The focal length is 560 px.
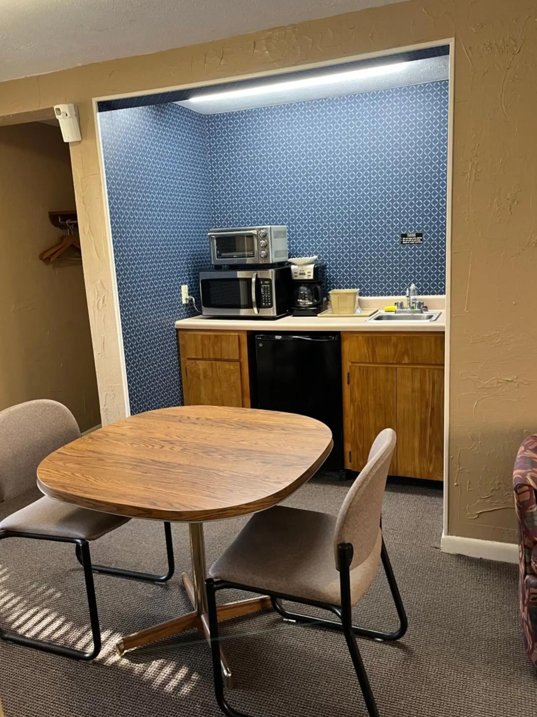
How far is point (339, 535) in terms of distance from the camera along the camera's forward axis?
148 centimetres

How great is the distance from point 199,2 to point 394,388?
2033 millimetres

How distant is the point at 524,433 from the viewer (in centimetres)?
234

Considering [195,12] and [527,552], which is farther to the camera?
[195,12]

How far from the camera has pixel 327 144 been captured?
3675 millimetres

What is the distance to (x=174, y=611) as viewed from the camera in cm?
222

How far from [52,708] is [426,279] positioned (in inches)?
116

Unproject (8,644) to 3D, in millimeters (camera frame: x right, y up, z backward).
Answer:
(-962, -1057, -2098)

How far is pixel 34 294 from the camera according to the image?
3792 millimetres

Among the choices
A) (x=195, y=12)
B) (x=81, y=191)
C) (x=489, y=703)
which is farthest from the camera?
(x=81, y=191)

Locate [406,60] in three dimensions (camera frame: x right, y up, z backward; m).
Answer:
(0.58, 1.25, -2.36)

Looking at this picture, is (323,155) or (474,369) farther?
(323,155)

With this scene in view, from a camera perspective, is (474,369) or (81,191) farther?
(81,191)

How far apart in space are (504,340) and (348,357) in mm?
1023

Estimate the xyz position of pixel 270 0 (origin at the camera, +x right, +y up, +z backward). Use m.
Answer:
(0.01, 1.38, -2.15)

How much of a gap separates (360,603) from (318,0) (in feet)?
7.74

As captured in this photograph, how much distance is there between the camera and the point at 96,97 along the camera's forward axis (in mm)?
2835

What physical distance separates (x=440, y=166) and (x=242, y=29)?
5.07 feet

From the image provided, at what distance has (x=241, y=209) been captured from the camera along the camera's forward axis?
4.03 metres

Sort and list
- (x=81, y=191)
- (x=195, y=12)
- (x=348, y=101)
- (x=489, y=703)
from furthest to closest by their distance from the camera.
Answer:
(x=348, y=101)
(x=81, y=191)
(x=195, y=12)
(x=489, y=703)

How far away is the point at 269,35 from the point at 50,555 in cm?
260

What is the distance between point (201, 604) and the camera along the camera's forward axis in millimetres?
2105

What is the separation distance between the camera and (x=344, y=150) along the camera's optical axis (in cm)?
364
